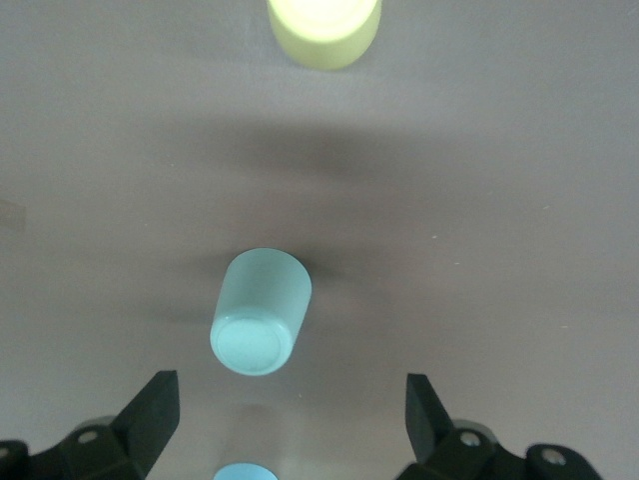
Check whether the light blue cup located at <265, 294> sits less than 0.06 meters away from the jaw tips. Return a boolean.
False
